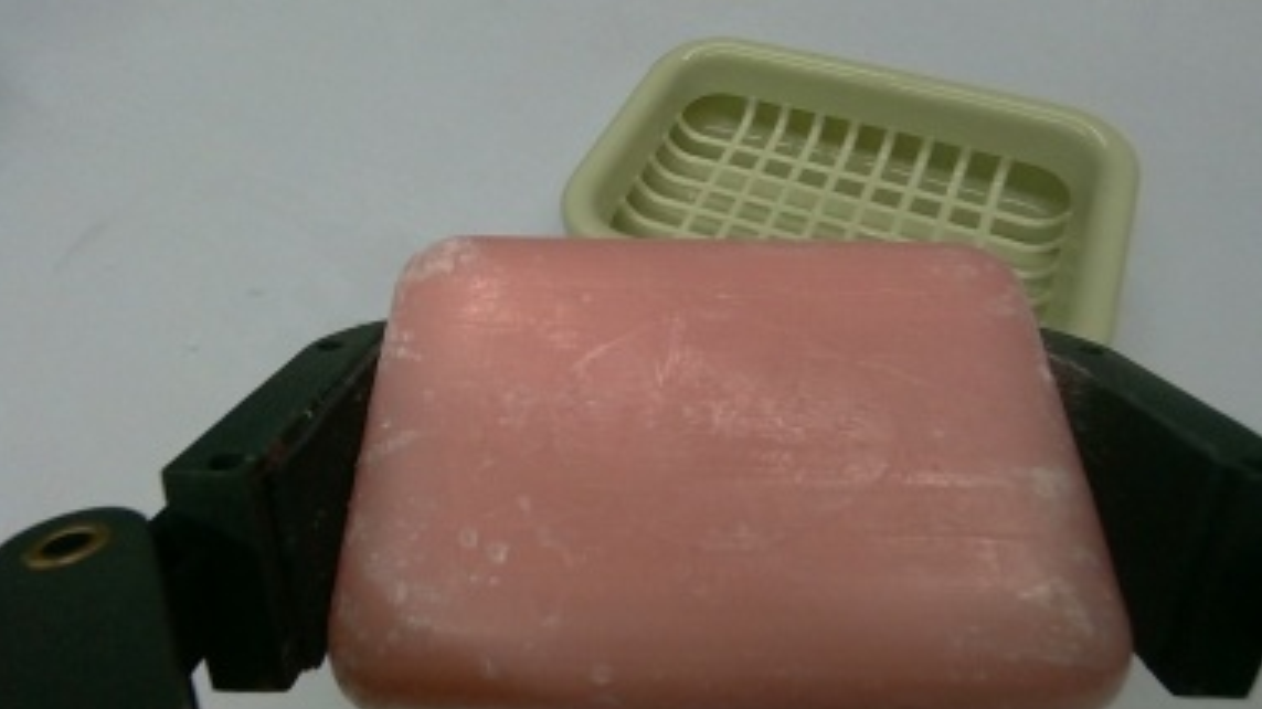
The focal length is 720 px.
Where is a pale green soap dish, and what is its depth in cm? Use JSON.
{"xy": [770, 144], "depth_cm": 19.9}
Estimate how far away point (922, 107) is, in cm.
18.3
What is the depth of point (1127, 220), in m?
0.154
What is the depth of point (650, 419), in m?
0.071
